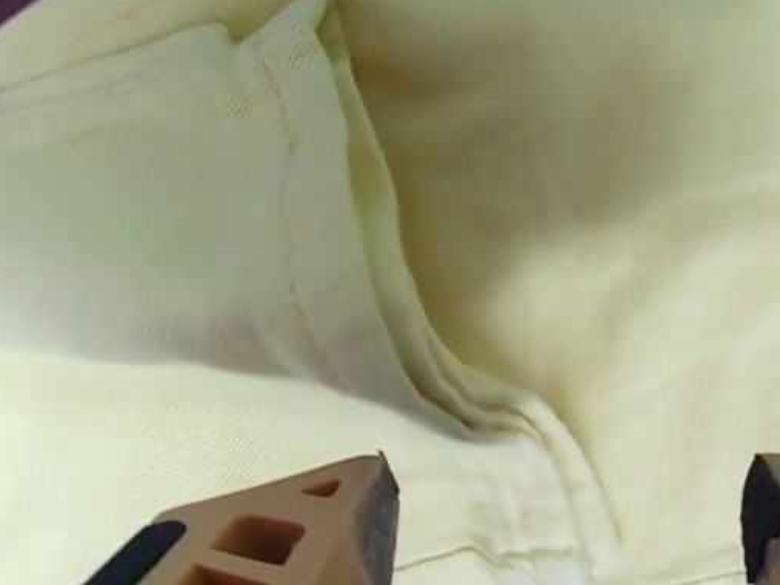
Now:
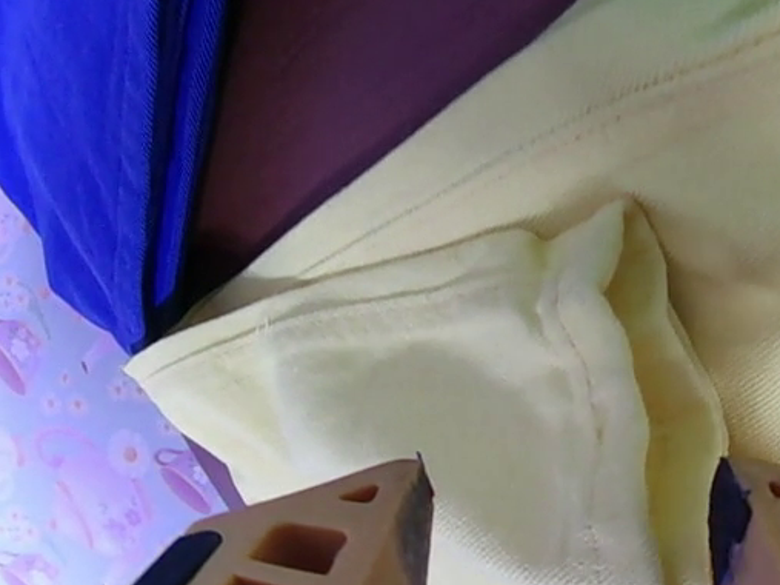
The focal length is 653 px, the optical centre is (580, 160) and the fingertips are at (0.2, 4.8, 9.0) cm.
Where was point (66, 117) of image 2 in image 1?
out of view
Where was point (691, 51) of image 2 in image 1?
out of view
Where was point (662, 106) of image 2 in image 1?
out of view
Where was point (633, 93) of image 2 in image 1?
out of view
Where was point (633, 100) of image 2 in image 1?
out of view
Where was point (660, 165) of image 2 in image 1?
out of view
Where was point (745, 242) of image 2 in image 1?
[433, 37]
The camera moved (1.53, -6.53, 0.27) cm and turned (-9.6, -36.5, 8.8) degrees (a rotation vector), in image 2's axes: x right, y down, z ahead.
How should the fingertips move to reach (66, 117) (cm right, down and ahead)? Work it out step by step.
Match in image 1: out of view, so can't triangulate
Depth by eye: about 19.0 cm
Right of the camera: about -20.1 cm
Down from the camera: about -1.7 cm
From the fingertips = (right, down, depth) - fingertips = (-20.1, -1.7, 19.0) - (0.2, 4.8, 9.0) = (-20.3, -6.5, 10.0) cm
Between the fingers? no
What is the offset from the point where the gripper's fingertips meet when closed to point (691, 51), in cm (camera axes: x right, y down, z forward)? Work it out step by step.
Match in image 1: out of view, so can't triangulate
Depth by eye: about 11.3 cm
Right of the camera = (x - centre x) * depth / focal length = (691 - 580) * 11.3 / 653 = 1.9 cm
Down from the camera = (y - centre y) * depth / focal length = (51 - 160) * 11.3 / 653 = -1.9 cm
From the fingertips = (right, down, depth) - fingertips = (1.9, -1.9, 11.3) - (0.2, 4.8, 9.0) = (1.7, -6.7, 2.3) cm
Between the fingers? no
